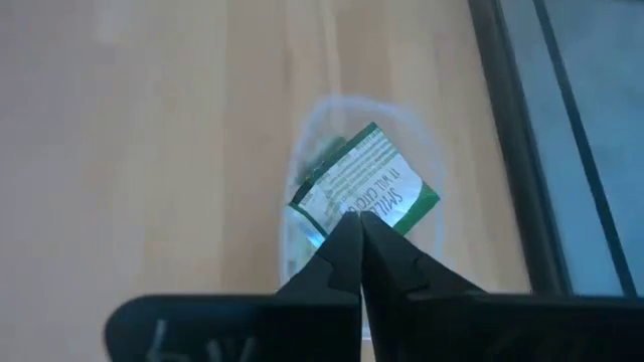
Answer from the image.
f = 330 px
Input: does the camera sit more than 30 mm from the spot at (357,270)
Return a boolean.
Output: True
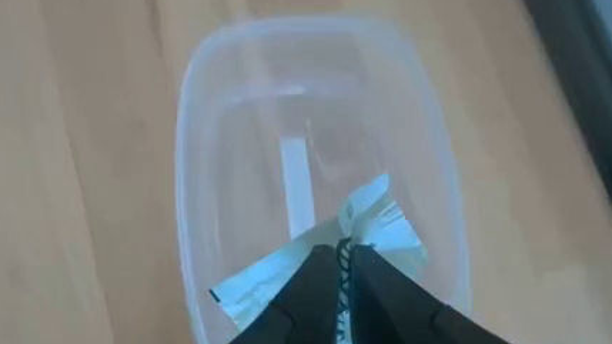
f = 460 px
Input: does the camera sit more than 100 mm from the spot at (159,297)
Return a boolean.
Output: True
